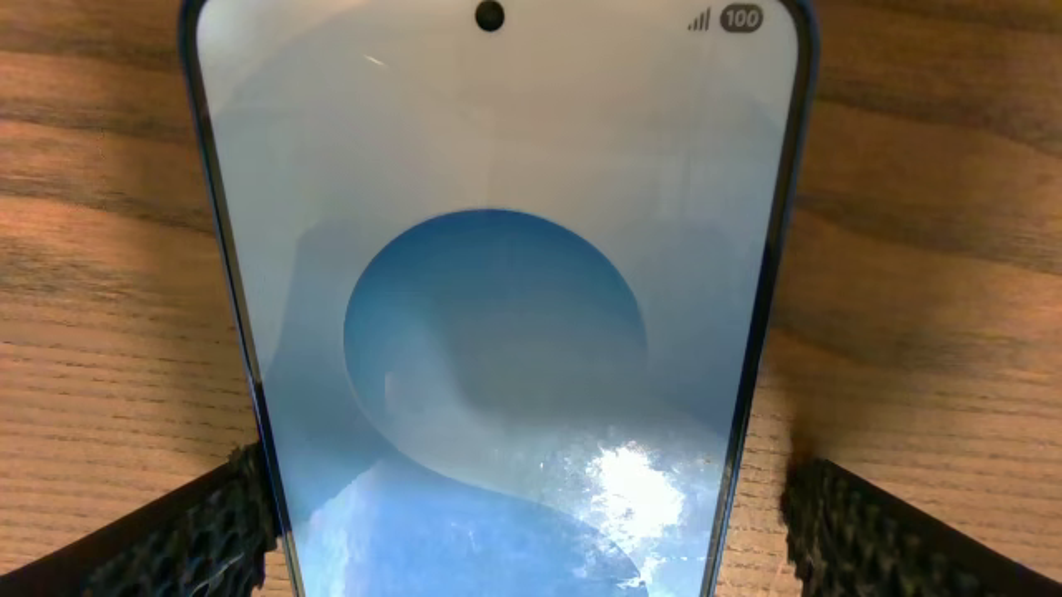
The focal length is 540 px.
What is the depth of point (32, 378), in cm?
9.0
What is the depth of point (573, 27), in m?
0.061
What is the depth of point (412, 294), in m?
0.074
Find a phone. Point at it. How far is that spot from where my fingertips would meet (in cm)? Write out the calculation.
Where the fingertips would meet: pixel (530, 489), depth ~ 9.5 cm
Phone: pixel (503, 165), depth ~ 6.7 cm
Ahead = object depth - fingertip depth = 6.7 - 9.5 = -2.8 cm
Right of the fingertips ~ -0.3 cm
Down from the fingertips ~ -5.0 cm
Straight-line distance = sqrt(ahead**2 + right**2 + down**2) = sqrt((-2.8)**2 + (-0.3)**2 + (-5.0)**2) = 5.7 cm
